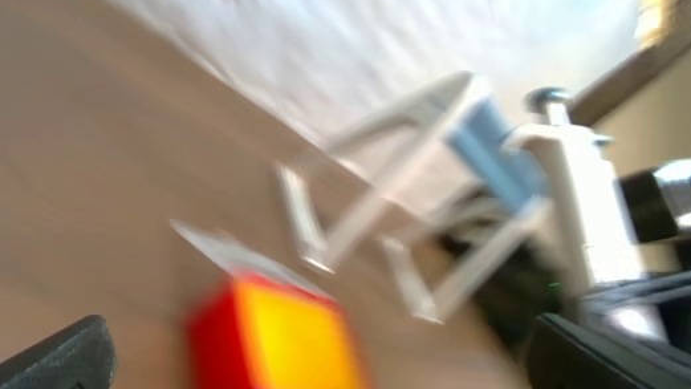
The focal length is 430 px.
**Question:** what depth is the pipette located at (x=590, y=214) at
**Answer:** 26.7 centimetres.

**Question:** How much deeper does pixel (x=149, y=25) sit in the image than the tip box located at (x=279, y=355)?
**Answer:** 26.8 centimetres.

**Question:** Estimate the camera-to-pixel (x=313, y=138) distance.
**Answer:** 81.8 centimetres.

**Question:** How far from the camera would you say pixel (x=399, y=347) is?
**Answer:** 58.6 centimetres.

